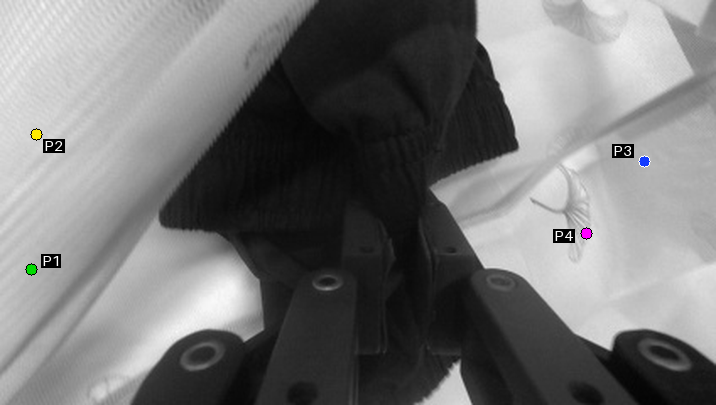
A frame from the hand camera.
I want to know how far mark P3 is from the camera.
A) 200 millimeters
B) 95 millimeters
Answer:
A
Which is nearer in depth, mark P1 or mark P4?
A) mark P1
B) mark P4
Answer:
A
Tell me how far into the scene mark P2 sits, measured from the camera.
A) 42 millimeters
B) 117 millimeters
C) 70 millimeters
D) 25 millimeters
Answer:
B
